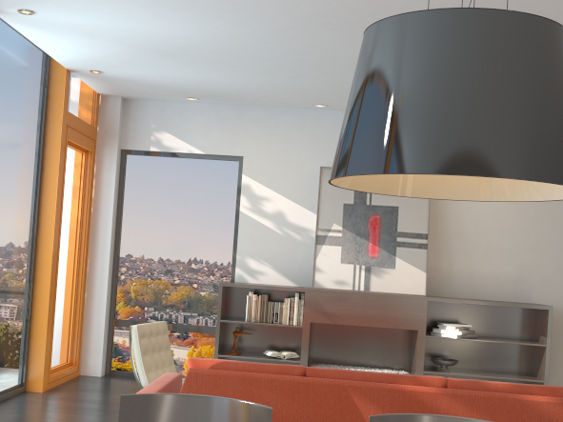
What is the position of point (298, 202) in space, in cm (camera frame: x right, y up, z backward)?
(19, 9, -945)

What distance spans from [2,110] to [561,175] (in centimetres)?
622

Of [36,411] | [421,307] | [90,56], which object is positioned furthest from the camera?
[421,307]

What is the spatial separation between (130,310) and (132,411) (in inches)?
278

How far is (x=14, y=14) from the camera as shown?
6395 millimetres

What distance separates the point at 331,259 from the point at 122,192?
2510 millimetres

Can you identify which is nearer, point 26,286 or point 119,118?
point 26,286

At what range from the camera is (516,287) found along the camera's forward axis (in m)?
9.27

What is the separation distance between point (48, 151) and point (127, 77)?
1.08 meters

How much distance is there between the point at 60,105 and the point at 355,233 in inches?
132

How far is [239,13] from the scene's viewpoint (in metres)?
6.02

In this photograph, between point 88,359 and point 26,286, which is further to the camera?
point 88,359

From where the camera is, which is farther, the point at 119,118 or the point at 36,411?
the point at 119,118

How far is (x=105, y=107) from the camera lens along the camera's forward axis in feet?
31.1

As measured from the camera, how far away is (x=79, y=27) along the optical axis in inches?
261

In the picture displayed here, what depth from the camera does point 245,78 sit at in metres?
8.14

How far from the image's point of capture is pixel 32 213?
803cm

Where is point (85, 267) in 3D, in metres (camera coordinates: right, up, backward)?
(-2.17, -0.62, -9.25)

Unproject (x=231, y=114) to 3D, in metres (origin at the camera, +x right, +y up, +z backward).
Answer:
(-0.56, 1.08, -9.55)

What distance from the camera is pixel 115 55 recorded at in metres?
7.53

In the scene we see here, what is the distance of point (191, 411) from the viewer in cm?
268

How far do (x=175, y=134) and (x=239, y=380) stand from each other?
5424 millimetres

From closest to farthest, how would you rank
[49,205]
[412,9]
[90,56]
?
[412,9] < [90,56] < [49,205]
